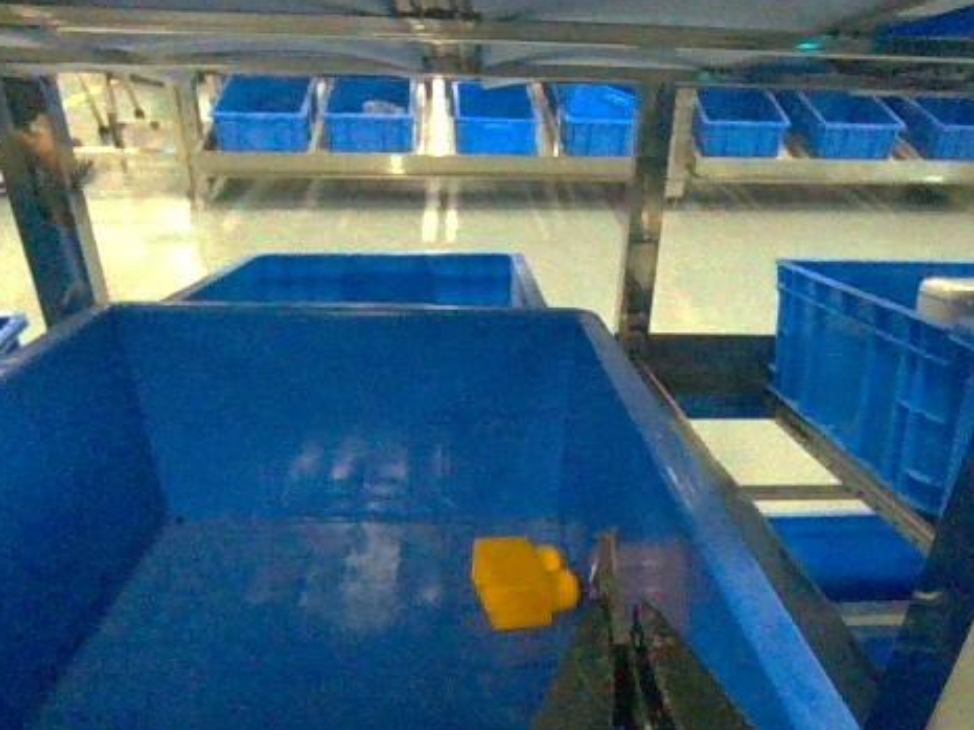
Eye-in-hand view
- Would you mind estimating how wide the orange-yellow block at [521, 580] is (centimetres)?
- The estimated width of the orange-yellow block at [521, 580] is 6.6 cm.
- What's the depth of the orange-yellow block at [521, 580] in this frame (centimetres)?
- Seen from the camera, the orange-yellow block at [521, 580] lies at a depth of 53.6 cm.
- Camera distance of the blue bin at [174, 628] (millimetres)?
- From where the picture was taken, the blue bin at [174, 628] is about 527 mm away.
